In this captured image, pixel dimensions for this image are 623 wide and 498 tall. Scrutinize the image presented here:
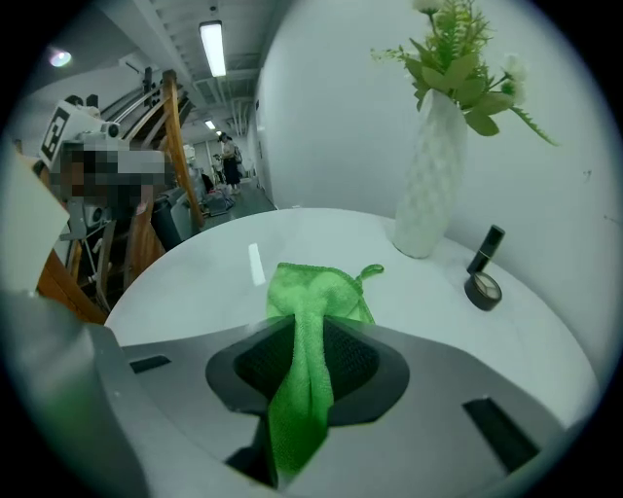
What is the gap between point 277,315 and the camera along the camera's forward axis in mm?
114

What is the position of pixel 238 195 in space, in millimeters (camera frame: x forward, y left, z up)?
(3138, 1707, 1161)

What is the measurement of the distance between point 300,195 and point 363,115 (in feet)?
2.49

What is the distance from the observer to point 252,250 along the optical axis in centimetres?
21.5

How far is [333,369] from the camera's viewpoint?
0.266ft

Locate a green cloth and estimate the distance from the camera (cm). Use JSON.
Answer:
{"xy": [317, 294], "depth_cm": 11.0}

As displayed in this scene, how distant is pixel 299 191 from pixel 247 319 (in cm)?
104.9

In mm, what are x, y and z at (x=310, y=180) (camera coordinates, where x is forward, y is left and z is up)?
(839, 11, 392)

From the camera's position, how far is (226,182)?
311.1 cm

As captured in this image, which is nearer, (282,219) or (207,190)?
(282,219)

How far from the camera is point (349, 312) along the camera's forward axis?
114mm

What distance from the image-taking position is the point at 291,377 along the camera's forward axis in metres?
0.09

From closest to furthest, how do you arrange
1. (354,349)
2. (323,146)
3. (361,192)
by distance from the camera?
1. (354,349)
2. (361,192)
3. (323,146)

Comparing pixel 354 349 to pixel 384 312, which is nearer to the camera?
pixel 354 349

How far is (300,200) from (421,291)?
1053mm

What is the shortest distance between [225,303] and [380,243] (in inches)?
8.74

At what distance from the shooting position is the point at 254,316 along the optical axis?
13.0 cm

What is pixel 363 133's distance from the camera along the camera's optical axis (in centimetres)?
38.4

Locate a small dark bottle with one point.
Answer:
(488, 244)
